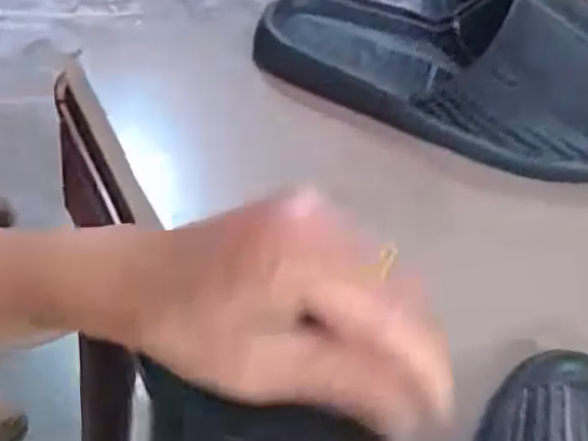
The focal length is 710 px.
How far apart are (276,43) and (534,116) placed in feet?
0.60

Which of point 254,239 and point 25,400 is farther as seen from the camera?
point 25,400

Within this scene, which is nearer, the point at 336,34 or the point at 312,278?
the point at 312,278

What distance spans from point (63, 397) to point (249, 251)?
3.671 feet

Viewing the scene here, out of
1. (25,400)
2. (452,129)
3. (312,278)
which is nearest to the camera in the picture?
(312,278)

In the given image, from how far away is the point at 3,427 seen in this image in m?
1.11

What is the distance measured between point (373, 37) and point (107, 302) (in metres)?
0.38

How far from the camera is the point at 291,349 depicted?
0.725 feet

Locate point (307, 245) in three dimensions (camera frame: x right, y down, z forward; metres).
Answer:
(0.003, 0.008, 0.218)

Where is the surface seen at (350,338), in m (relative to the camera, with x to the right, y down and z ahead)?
(0.017, 0.036, 0.216)

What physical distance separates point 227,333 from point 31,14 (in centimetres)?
207.4

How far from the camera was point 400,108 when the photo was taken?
515 millimetres

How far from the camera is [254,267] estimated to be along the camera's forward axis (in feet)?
0.73

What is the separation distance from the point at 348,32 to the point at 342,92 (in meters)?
0.06

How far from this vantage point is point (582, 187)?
1.726 feet

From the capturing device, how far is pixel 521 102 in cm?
50.9

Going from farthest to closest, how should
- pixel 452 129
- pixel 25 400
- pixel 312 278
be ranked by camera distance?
pixel 25 400 → pixel 452 129 → pixel 312 278

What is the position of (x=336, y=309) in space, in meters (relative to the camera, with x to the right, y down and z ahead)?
(0.012, 0.027, 0.216)

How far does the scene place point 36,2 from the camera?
207.7 cm

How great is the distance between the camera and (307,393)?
0.22 meters

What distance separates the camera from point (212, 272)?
0.23 meters

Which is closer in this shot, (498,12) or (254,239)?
(254,239)

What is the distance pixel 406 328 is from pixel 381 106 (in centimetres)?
32.3
